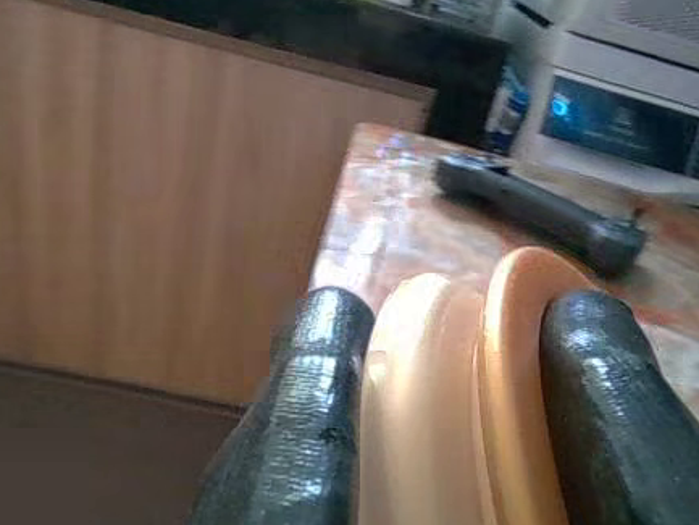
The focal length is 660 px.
[INFO] depth reading for the surface at (184, 244) (cm): 109.9
[INFO] the surface at (272, 396)/the surface at (691, 226) closer to camera: surface at (272, 396)
[INFO] camera depth of the surface at (138, 210) (cm): 107.8
[INFO] the surface at (549, 378) depth estimate (cm): 8.1
[INFO] the surface at (412, 504) depth value (cm): 7.2
[INFO] the surface at (412, 504) to the surface at (184, 244) straight line (cm): 106.5
[INFO] the surface at (333, 361) camera depth (cm): 8.1
